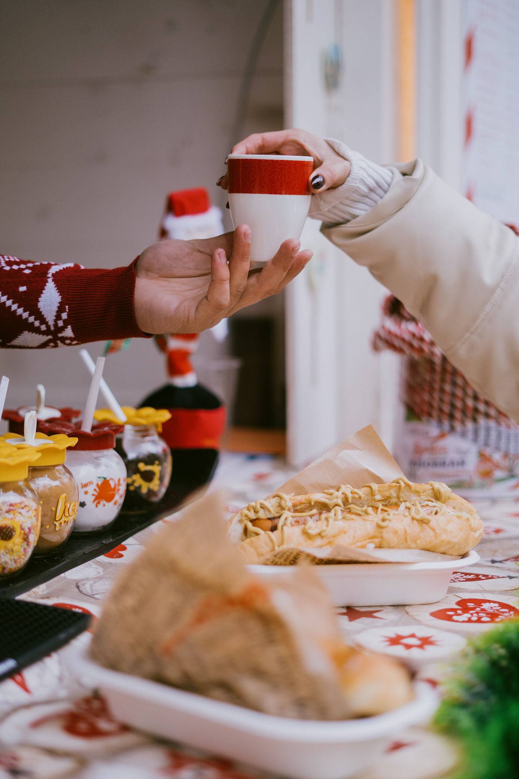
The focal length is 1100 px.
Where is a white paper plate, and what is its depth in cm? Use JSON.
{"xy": [383, 580], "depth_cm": 86.3}
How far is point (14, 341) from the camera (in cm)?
106.8
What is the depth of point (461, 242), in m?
1.144
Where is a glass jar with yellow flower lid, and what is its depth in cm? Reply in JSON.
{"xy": [142, 454], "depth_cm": 109.9}
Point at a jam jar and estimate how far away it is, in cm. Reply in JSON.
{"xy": [97, 477], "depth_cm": 99.4}
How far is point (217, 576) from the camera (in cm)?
67.1
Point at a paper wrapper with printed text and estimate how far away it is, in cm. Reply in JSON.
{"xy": [236, 629], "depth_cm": 65.7}
